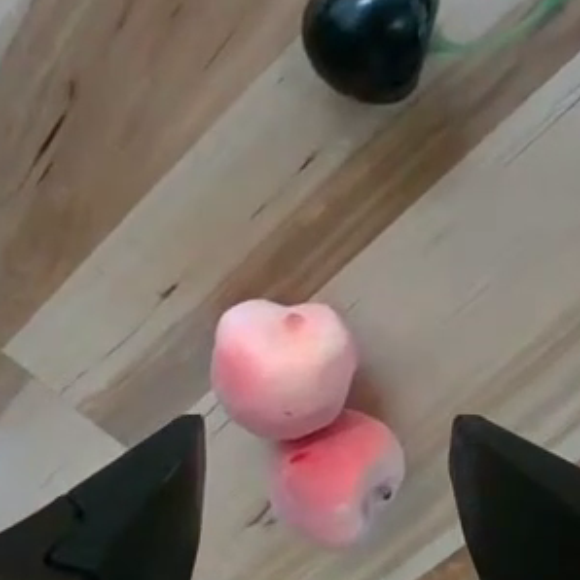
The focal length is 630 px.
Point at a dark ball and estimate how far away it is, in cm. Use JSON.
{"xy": [370, 30], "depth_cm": 11.3}
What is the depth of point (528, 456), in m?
0.088
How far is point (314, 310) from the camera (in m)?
0.139
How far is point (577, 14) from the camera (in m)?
0.130
